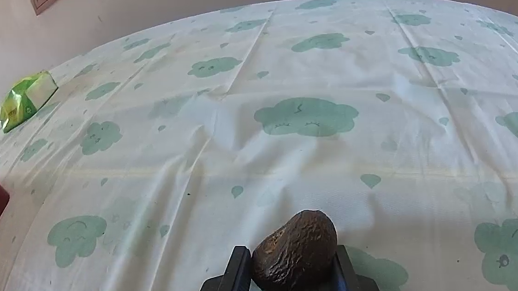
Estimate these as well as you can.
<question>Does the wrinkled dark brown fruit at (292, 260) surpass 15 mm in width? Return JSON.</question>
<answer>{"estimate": true}</answer>
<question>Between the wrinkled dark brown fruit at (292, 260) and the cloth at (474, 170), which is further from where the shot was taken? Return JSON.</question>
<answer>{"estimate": "cloth"}</answer>
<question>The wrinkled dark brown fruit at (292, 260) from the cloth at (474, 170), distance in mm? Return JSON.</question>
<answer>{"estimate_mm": 127}</answer>
